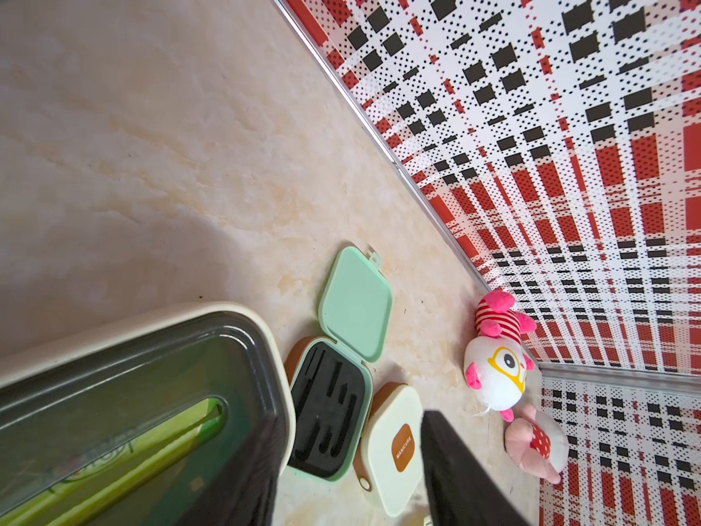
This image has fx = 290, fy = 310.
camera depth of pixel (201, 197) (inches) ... 9.4
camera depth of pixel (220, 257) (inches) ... 9.5
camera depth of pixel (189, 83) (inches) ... 9.5
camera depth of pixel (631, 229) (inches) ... 18.0
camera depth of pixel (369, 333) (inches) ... 13.6
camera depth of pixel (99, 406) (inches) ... 5.2
